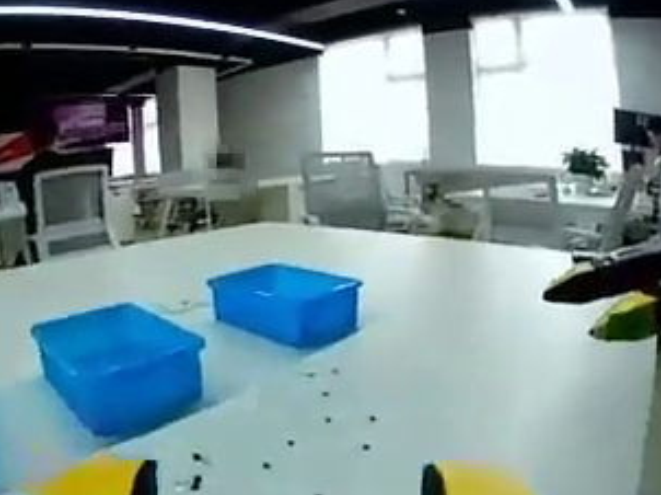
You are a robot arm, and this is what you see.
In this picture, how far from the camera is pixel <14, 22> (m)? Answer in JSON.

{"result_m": 3.17}

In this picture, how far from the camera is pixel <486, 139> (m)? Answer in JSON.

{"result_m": 4.83}

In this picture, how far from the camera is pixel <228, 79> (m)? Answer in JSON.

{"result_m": 5.71}

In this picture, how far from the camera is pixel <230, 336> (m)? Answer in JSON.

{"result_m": 0.52}

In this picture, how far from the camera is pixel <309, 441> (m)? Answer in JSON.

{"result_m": 0.31}

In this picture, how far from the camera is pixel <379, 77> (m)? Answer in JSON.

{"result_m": 5.20}

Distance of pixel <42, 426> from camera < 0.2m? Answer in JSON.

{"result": false}

